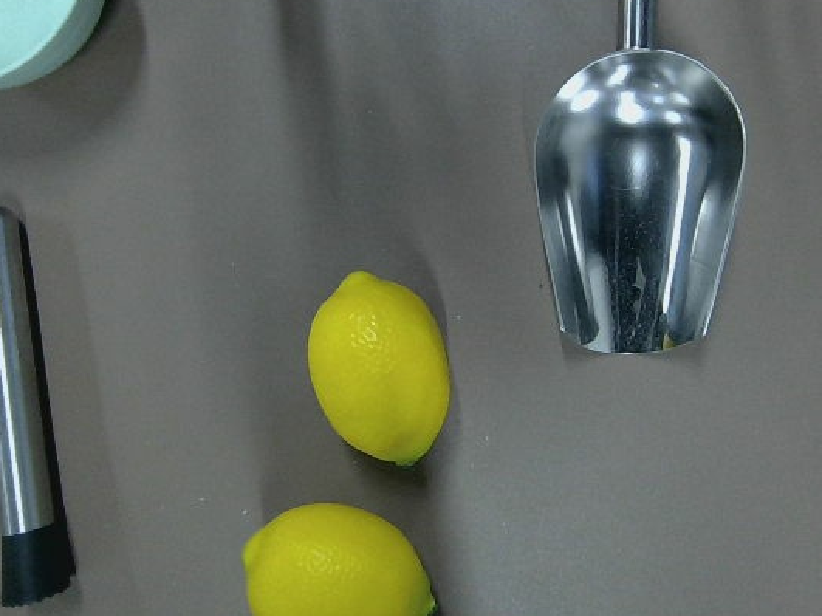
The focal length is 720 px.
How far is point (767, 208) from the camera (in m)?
0.36
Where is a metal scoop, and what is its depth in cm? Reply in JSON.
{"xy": [640, 147], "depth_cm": 33.7}
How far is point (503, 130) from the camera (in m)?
0.38
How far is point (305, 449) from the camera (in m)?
0.38
